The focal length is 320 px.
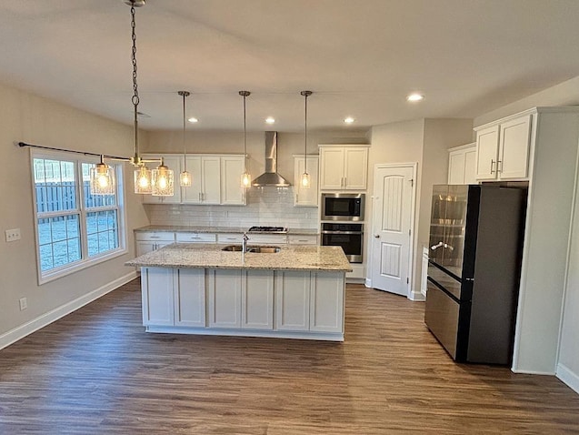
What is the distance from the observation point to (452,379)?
286 cm

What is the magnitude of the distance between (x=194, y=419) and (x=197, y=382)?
0.45 meters

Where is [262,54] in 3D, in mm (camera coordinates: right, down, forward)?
(-202, -1209, 2396)

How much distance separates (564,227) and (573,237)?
0.34 ft

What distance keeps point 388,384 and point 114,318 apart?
10.8ft

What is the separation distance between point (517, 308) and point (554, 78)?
2.07m

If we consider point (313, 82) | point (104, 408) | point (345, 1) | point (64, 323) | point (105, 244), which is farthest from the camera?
point (105, 244)

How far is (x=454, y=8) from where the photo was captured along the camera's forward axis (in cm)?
173

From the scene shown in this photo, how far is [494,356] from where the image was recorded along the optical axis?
121 inches

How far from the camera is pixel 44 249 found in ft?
12.9

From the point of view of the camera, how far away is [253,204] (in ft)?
20.4

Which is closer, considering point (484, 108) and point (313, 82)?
point (313, 82)

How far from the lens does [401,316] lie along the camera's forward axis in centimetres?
426

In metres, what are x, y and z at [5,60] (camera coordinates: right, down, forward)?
(-2.26, -1.25, 2.58)

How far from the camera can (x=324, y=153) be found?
5.48m

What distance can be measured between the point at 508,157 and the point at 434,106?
1.21 m

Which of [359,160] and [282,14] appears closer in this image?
[282,14]

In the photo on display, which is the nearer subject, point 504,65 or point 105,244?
point 504,65

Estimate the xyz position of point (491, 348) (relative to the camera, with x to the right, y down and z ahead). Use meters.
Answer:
(1.92, 1.24, 3.08)

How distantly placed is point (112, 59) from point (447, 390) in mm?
3823

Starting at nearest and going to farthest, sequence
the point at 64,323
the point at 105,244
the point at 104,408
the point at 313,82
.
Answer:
the point at 104,408 → the point at 313,82 → the point at 64,323 → the point at 105,244

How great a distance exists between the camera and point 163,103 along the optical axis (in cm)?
395

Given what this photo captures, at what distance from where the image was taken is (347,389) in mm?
2708
